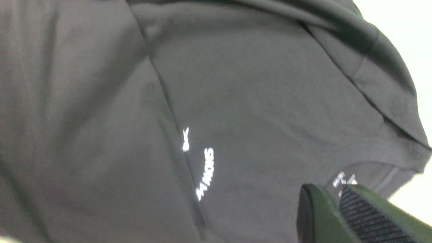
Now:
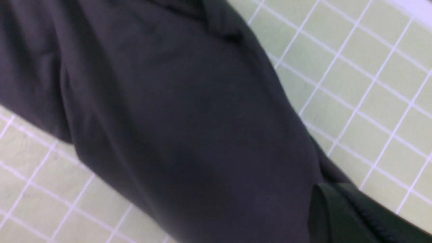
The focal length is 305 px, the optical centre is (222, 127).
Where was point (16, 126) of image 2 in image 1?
out of view
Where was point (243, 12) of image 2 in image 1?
out of view
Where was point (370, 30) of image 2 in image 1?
out of view
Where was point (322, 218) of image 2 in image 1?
on the gripper
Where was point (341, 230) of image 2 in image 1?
on the gripper
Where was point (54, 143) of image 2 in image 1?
out of view
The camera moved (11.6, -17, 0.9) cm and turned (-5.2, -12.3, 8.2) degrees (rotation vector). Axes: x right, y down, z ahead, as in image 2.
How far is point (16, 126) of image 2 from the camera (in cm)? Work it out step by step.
In image 1: out of view, so can't triangulate
Depth ≈ 29.9 cm
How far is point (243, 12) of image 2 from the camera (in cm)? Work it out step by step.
In image 1: out of view, so can't triangulate
Depth ≈ 32.2 cm
